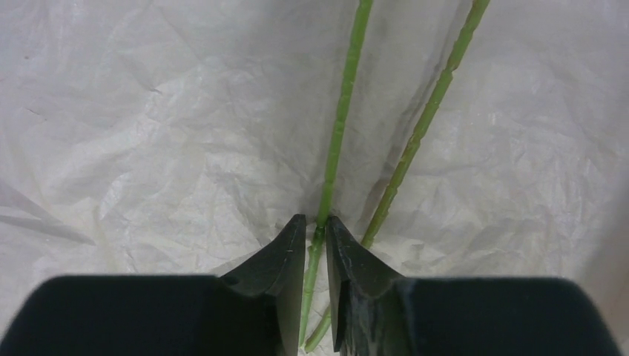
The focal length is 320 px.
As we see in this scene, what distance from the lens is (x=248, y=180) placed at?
0.143 meters

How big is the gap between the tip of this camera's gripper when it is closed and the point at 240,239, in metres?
0.037

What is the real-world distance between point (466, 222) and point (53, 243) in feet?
0.644

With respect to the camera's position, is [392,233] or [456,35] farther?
[392,233]

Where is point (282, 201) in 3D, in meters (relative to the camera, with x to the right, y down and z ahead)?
(-0.016, 0.009, 0.146)

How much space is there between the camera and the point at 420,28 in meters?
0.119

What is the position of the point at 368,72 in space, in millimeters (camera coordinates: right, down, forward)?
(20, -43, 126)

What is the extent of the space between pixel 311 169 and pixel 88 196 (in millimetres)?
106

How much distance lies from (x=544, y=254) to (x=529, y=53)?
84 millimetres

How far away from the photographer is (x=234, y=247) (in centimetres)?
15.4

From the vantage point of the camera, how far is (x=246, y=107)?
0.133 meters

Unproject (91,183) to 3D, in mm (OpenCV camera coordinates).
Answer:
(-104, 1, 146)

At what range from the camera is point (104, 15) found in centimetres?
12.4

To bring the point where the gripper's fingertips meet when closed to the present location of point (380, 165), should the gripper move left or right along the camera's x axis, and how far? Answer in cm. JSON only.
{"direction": "right", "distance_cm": 2.8}

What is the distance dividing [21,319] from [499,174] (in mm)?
148

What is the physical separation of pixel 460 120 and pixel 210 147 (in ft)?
0.346

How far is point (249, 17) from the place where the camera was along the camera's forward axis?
12.2cm

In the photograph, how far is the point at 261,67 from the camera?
0.419ft

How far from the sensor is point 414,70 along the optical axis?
0.407ft

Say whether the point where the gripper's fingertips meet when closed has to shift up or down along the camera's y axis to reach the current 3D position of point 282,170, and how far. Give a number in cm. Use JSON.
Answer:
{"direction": "up", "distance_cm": 2.3}

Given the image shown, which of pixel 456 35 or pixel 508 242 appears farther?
pixel 508 242

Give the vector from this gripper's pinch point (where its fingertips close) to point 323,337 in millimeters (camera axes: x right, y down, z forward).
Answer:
(4, 64, 20)

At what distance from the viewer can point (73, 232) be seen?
0.154 meters
